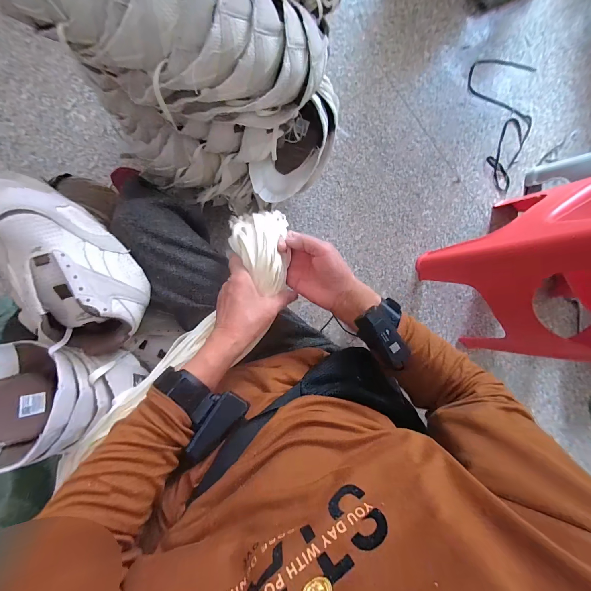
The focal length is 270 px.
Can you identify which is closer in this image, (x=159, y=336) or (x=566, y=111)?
(x=159, y=336)

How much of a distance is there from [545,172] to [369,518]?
1129 mm

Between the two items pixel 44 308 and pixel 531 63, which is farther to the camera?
pixel 531 63

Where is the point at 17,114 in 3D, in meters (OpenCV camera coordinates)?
(-0.754, -0.492, 0.739)

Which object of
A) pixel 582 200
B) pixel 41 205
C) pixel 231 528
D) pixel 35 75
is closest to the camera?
pixel 231 528

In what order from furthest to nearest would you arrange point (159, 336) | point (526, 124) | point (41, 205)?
point (526, 124), point (159, 336), point (41, 205)

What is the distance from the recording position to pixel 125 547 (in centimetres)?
23.1

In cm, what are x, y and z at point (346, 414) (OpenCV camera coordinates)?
(5.6, 13.2, 30.0)

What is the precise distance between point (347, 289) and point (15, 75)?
1075 mm

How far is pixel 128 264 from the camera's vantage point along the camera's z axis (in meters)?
0.372

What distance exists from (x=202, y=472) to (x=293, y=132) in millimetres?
570

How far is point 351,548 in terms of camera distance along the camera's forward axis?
0.178 meters

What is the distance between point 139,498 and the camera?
9.45 inches

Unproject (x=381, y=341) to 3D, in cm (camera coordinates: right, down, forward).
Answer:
(9.8, 5.3, 31.3)

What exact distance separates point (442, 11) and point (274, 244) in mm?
1128

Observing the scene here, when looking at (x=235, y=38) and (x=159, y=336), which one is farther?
(x=159, y=336)

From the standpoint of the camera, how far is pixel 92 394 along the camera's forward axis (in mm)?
368

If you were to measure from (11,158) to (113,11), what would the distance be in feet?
2.309

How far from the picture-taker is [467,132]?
0.892 meters

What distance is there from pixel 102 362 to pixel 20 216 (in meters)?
0.203

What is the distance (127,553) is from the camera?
24.0 cm

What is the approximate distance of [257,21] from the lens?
0.337 meters

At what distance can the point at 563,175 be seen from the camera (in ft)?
2.839
